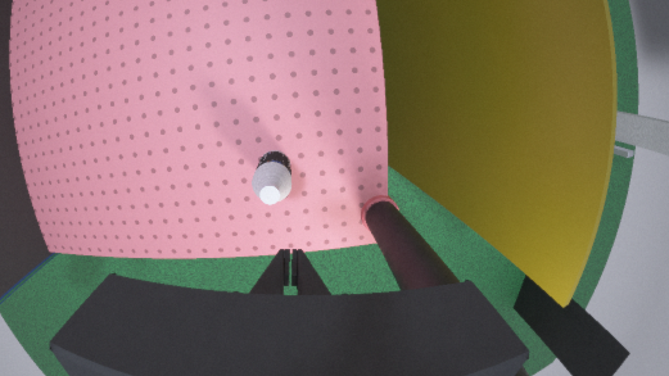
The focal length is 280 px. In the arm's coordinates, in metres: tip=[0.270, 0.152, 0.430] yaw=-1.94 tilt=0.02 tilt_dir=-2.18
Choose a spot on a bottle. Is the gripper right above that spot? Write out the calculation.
Bottle: pixel (272, 177)
Going straight down, the gripper lands at: (288, 132)
Gap right in the picture ~ -0.024 m
Gap up in the picture ~ -0.051 m
Picture right, in the arm's axes = (cos(yaw), sin(yaw)) = (cos(-1.94), sin(-1.94)) = (-0.361, -0.933)
Picture up, in the arm's axes = (-sin(yaw), cos(yaw)) = (0.933, -0.361)
Move = gap right * picture right + gap up * picture up = -0.024 * (-0.361, -0.933) + (-0.051) * (0.933, -0.361) = (-0.039, 0.041) m
Target = tip + move = (0.270, 0.152) + (-0.039, 0.041) = (0.231, 0.193) m
Length of the move = sqrt((-0.039)**2 + 0.041**2) = 0.057 m
Lined up (within 0.02 m)? 0.057 >= 0.02, so no
